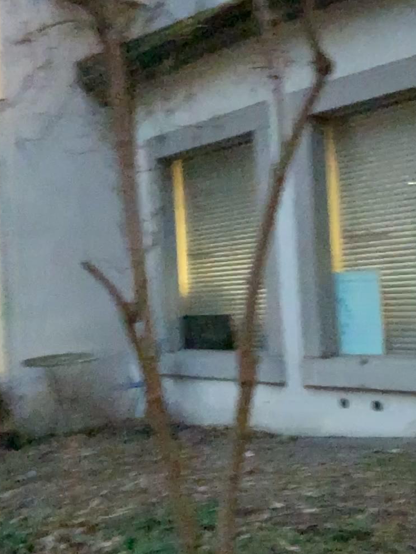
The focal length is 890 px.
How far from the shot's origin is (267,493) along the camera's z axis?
167 inches

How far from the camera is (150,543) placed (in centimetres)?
325

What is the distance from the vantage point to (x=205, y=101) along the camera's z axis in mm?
3660

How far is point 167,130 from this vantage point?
145 inches

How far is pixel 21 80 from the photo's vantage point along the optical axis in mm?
3526

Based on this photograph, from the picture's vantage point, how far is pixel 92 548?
3.34 metres
